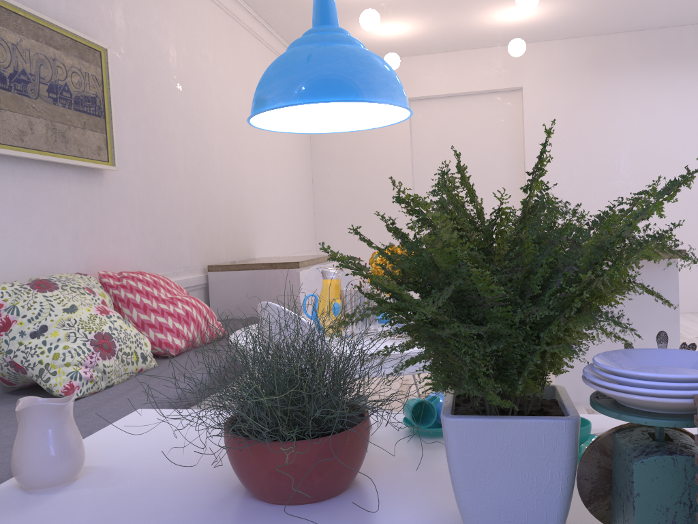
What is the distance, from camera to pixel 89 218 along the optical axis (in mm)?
2967

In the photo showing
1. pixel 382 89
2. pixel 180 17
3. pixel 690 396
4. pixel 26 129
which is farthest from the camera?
pixel 180 17

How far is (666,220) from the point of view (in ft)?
20.6

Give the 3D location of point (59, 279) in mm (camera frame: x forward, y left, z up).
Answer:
(2417, 1157, -69)

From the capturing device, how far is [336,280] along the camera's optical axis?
7.45 feet

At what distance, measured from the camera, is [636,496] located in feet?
2.01

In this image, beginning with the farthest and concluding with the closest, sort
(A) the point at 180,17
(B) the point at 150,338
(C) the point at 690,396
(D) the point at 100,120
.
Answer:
(A) the point at 180,17 > (D) the point at 100,120 > (B) the point at 150,338 > (C) the point at 690,396

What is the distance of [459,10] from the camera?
537cm

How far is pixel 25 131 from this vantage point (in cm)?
248

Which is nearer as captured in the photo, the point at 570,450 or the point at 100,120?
the point at 570,450

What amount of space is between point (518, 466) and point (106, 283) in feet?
8.31

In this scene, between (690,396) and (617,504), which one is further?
(617,504)

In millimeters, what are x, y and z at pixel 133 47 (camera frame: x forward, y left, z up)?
(3421, 1217, 1213)

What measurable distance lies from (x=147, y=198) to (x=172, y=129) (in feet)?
1.86

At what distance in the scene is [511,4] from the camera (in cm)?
529

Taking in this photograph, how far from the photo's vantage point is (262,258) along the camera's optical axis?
4.95 metres

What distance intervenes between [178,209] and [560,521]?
3459 mm

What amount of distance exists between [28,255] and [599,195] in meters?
5.58

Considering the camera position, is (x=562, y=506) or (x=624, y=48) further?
(x=624, y=48)

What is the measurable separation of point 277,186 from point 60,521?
16.5 feet

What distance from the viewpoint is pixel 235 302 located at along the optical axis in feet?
13.5

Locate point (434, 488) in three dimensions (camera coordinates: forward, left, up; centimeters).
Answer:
(94, -13, -35)

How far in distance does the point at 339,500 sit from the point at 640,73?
6538 mm
